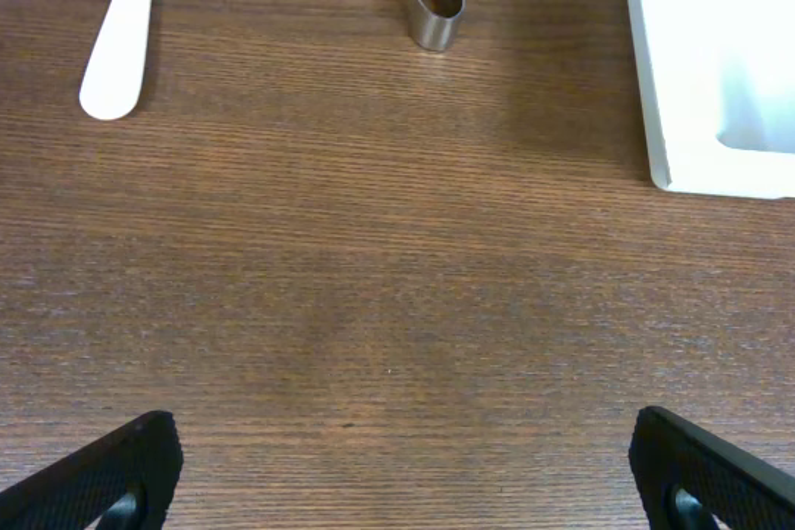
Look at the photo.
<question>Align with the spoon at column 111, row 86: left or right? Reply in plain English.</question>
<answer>It's left for the spoon at column 111, row 86.</answer>
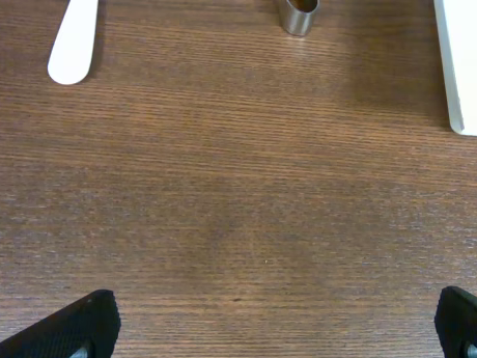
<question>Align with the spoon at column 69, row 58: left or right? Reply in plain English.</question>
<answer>It's left for the spoon at column 69, row 58.</answer>
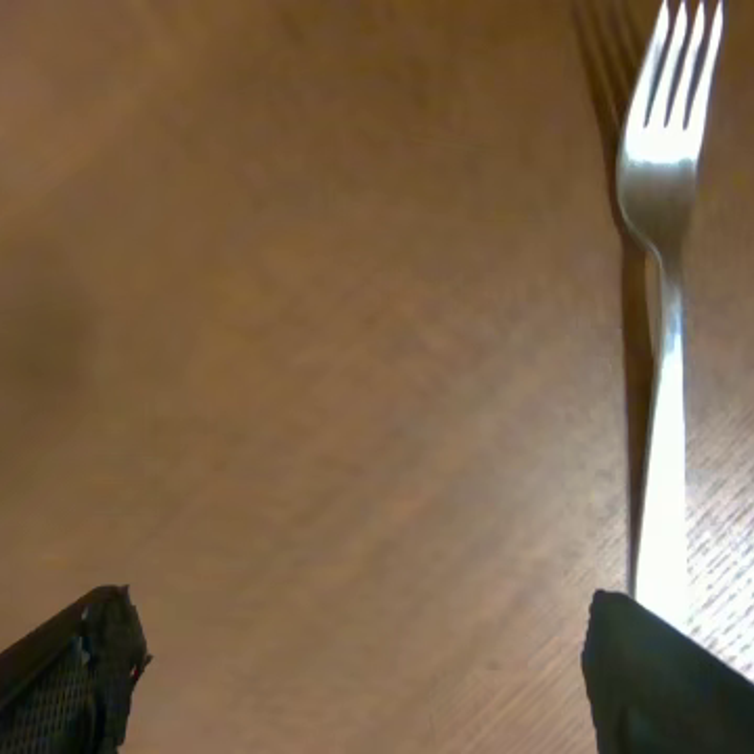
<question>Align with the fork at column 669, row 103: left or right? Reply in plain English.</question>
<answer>It's right for the fork at column 669, row 103.</answer>
